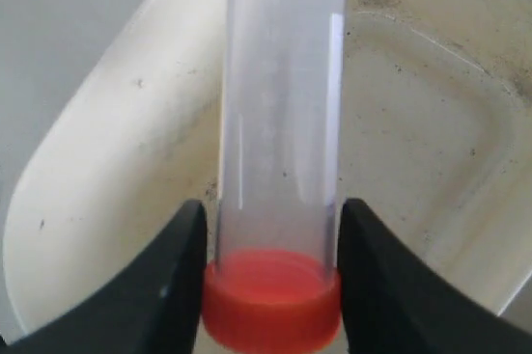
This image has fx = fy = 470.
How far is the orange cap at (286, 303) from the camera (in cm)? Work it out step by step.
Actual size ≈ 3.0 cm
Edge pixels: (203, 303), (340, 303)
Size in the image = 340 - 203 = 137 px
Depth = focal length * actual size / size in the image = 470 * 3.0 / 137 = 10.3 cm
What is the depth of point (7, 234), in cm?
20.5
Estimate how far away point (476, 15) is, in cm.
25.4
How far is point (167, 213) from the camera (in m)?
0.310
